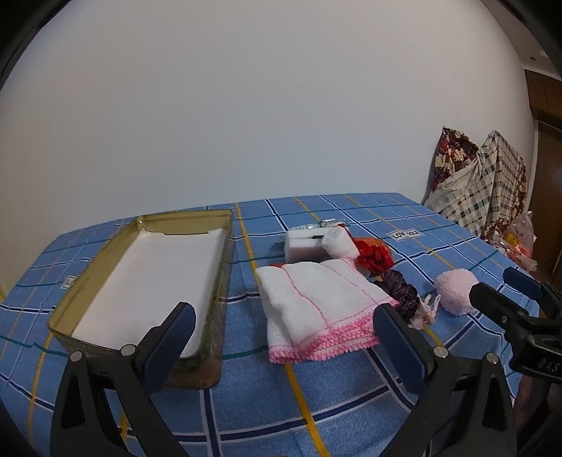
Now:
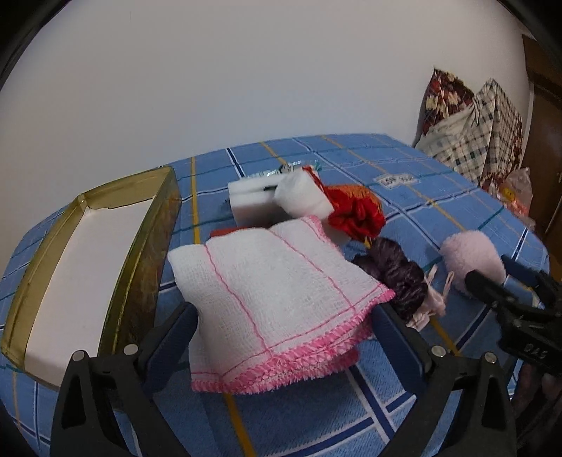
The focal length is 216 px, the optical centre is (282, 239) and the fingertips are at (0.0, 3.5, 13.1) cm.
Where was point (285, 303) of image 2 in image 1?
[338, 301]
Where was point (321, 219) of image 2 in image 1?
[353, 259]
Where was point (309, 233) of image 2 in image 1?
[348, 267]
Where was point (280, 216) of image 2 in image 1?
[322, 256]
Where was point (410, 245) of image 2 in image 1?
[411, 280]
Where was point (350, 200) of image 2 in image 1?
[371, 248]
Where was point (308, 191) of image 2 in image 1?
[345, 240]
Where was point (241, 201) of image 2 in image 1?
[296, 244]
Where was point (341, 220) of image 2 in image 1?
[364, 260]
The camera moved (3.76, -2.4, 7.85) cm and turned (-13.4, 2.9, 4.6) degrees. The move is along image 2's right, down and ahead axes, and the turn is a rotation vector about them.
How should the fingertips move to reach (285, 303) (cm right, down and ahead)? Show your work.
Match in image 1: (338, 301)
Lens distortion: small
With the camera's turn undone = (338, 301) rotated by (13.4, -2.9, -4.6) degrees = (327, 245)
Disparity in y = 245 − 303 = -58 px
Pixels from centre = 245 − 239 = 6 px
Depth = (focal length × move down − pixels from centre × move ahead) ÷ disparity = (216 × (-2.4) − 6 × 7.85) ÷ (-58) = (-518.4 − 47.1) ÷ (-58) = -565.5 ÷ (-58) = 9.8 cm
Right of the camera = (x − centre x) × depth ÷ focal length = (285 − 282) × 9.8 ÷ 216 = 0.1 cm
Down from the camera = (y − centre y) × depth ÷ focal length = (303 − 239) × 9.8 ÷ 216 = 2.9 cm
Offset = (right, down, depth) − fingertips = (0.1, 2.9, 9.8) − (0.0, 3.5, 13.1) = (0.1, -0.6, -3.3) cm
Between the fingers? maybe
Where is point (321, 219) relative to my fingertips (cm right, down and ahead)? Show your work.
Match in image 1: (353, 259)
Lens distortion: too large to triangulate
Depth by eye ≈ 16.5 cm
Right of the camera = (x − centre x) × depth ÷ focal length = (321 − 282) × 16.5 ÷ 216 = 3.0 cm
Down from the camera = (y − centre y) × depth ÷ focal length = (219 − 239) × 16.5 ÷ 216 = -1.5 cm
Offset = (right, down, depth) − fingertips = (3.0, -1.5, 16.5) − (0.0, 3.5, 13.1) = (3.0, -5.0, 3.4) cm
Between the fingers? no
